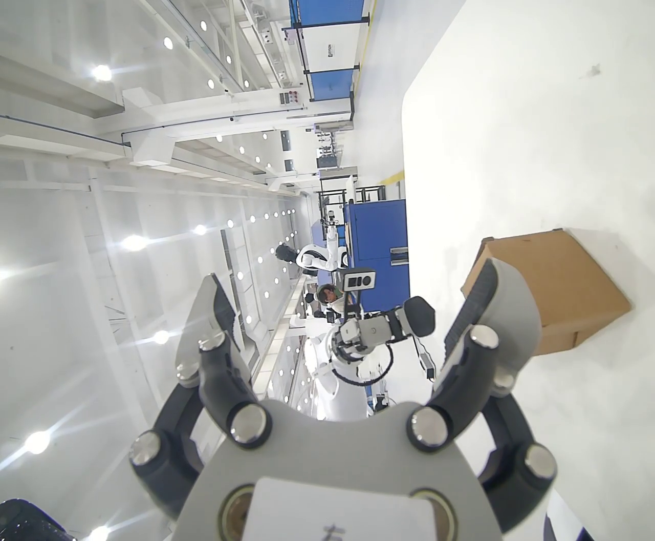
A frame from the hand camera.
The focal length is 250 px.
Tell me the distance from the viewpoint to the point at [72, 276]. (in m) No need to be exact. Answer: Depth: 2.7 metres.
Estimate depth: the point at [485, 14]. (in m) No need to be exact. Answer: Around 0.3 metres.
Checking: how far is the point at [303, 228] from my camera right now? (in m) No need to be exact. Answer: Depth: 6.3 metres.
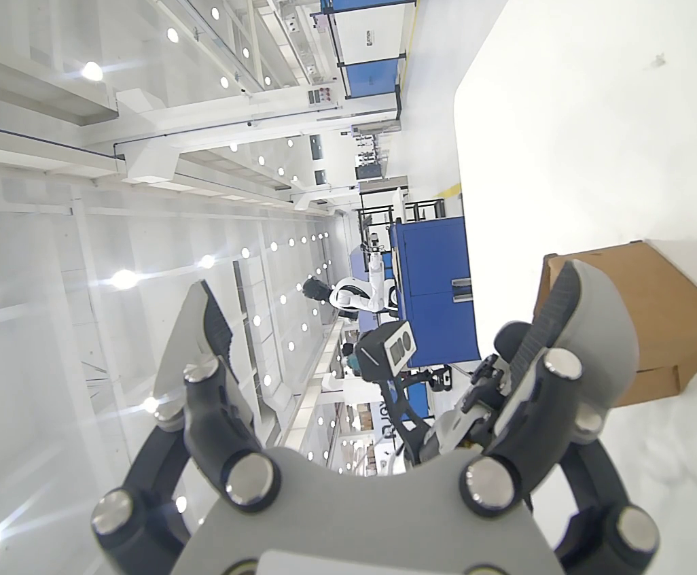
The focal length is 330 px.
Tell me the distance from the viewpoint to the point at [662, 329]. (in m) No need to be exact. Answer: Depth: 0.2 metres.
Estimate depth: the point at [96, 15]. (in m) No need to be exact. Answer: Around 2.9 metres.
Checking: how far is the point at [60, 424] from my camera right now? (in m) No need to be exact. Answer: Depth: 3.0 metres.
